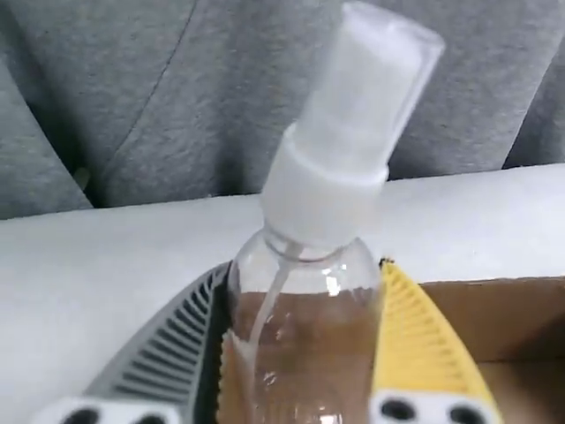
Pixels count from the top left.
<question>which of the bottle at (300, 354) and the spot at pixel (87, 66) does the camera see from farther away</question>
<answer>That would be the spot at pixel (87, 66).</answer>
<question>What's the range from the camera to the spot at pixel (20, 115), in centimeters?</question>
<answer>Around 21.7 centimeters.</answer>
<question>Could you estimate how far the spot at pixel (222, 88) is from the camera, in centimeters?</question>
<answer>22.4 centimeters, roughly.</answer>
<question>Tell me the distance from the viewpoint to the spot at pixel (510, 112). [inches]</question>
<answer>The depth is 10.5 inches.</answer>
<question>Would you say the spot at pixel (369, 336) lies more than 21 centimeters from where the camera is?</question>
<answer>no</answer>
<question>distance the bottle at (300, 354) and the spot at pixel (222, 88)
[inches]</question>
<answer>Looks like 6.6 inches.</answer>
